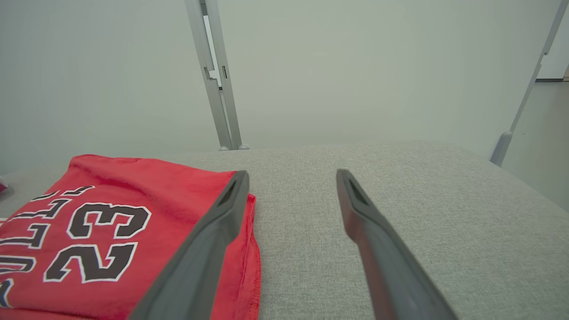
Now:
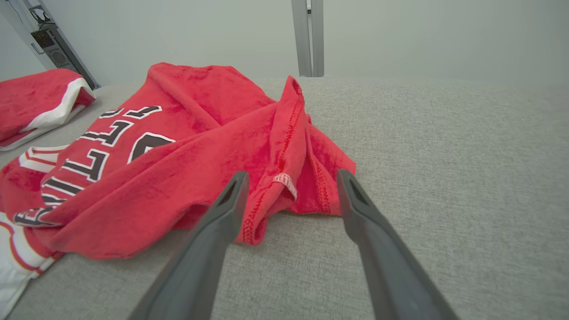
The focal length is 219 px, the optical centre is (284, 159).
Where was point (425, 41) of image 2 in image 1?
[309, 111]
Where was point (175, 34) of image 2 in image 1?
[95, 111]
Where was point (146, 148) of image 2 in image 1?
[87, 213]
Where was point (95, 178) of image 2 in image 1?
[37, 245]
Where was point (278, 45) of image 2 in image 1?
[198, 118]
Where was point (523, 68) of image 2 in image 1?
[376, 124]
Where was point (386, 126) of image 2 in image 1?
[274, 177]
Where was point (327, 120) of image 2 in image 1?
hidden
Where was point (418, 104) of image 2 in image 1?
[295, 159]
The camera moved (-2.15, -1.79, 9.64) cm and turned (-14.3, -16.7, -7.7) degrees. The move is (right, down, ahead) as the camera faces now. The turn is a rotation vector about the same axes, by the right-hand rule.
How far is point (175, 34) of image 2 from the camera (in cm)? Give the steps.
Match in image 1: (95, 111)
Lens distortion: too large to triangulate
Estimated depth ≈ 69.0 cm
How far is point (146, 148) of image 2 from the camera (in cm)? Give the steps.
Match in image 1: (87, 213)
Lens distortion: too large to triangulate
Estimated depth ≈ 18.1 cm
